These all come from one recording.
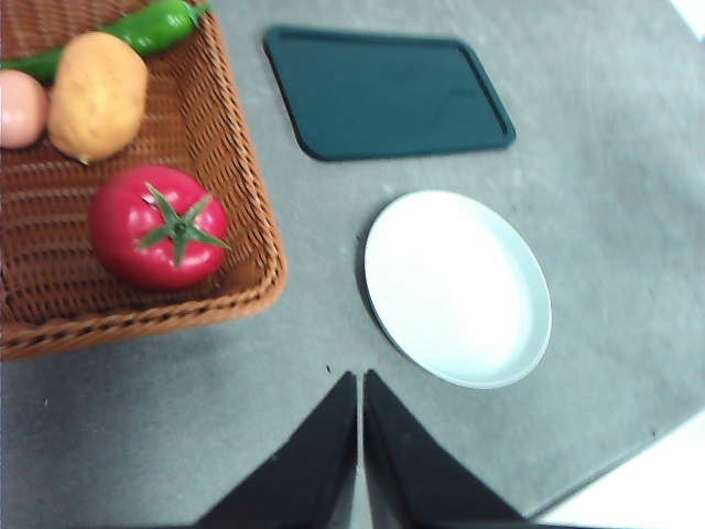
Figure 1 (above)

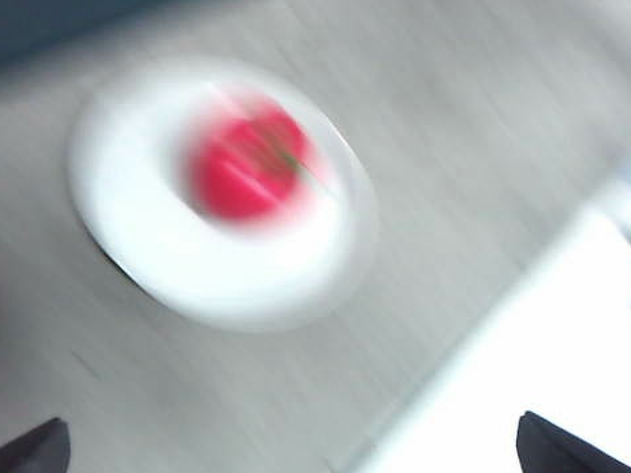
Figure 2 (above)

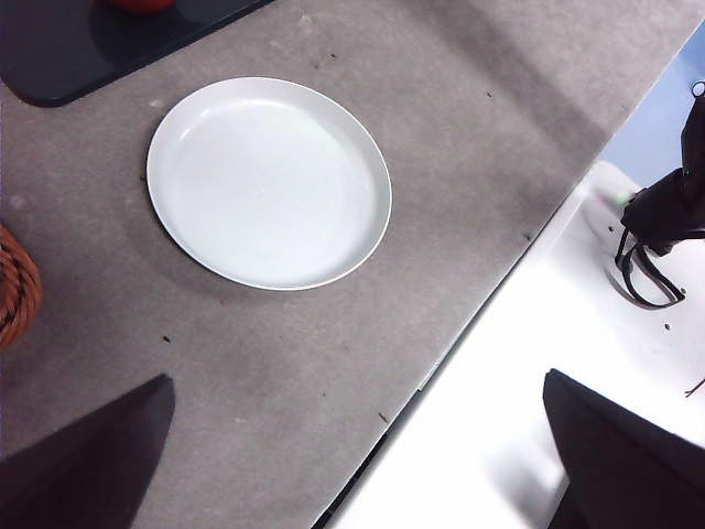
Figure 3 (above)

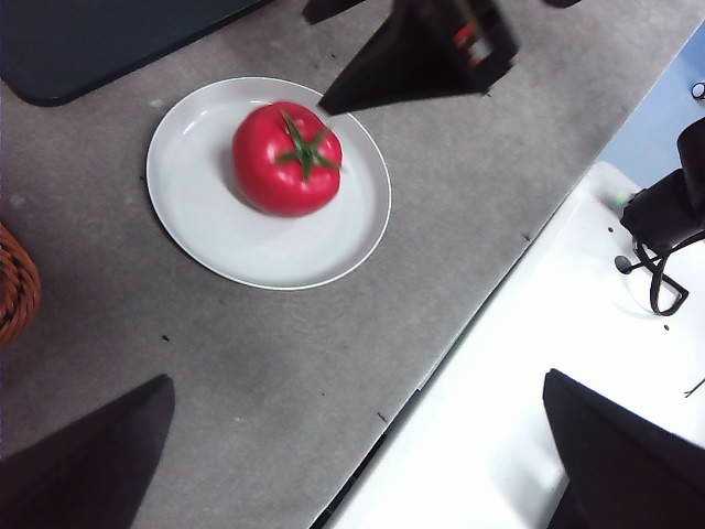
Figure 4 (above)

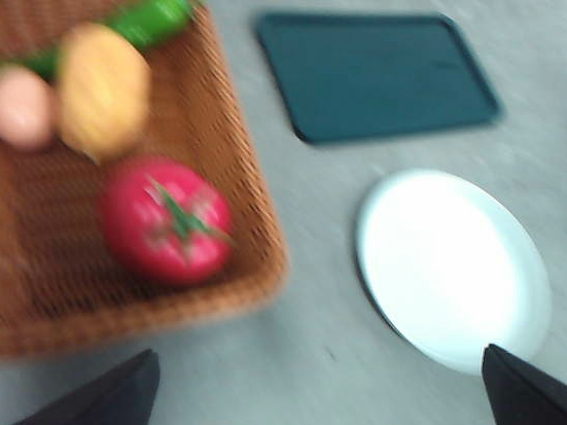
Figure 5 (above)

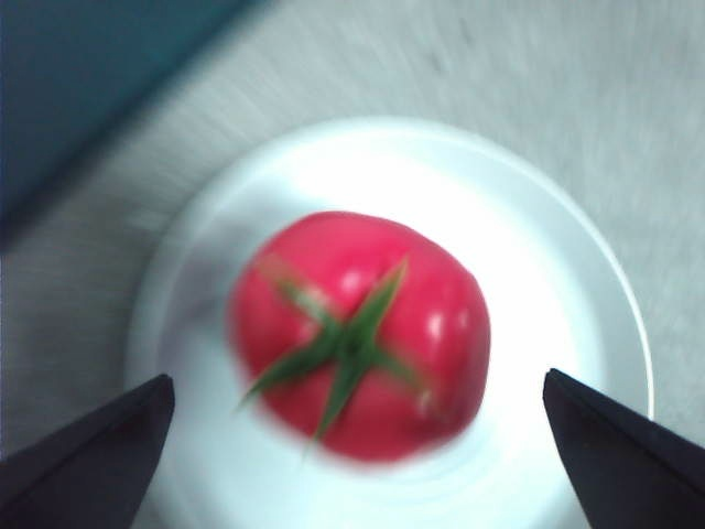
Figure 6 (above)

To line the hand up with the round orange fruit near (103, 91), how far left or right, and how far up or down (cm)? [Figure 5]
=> 15.0 centimeters left and 5.9 centimeters up should do it.
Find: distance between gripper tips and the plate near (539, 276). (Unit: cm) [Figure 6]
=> Something like 12.0 centimeters.
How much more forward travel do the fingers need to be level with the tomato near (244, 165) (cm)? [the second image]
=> 26.4 centimeters ahead.
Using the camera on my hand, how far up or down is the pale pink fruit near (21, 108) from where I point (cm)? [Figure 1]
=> I'd say 5.2 centimeters up.
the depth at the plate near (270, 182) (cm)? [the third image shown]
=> Estimated at 40.1 centimeters.
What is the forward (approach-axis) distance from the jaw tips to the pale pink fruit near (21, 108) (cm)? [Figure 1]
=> 23.8 centimeters along the approach axis.
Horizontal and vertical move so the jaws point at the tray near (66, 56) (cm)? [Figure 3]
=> Just 22.7 centimeters left and 8.6 centimeters up.
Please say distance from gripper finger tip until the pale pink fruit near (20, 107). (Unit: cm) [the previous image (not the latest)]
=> Looks like 31.5 centimeters.
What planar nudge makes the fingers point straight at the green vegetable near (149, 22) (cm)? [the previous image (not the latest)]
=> 13.8 centimeters left and 10.8 centimeters up.
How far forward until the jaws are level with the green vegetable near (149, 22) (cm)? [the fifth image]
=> Around 30.6 centimeters to go.
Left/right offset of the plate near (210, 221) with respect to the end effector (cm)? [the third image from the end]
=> 11.3 centimeters left.
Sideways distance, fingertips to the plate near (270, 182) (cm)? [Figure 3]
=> Roughly 7.4 centimeters left for the plate near (270, 182).
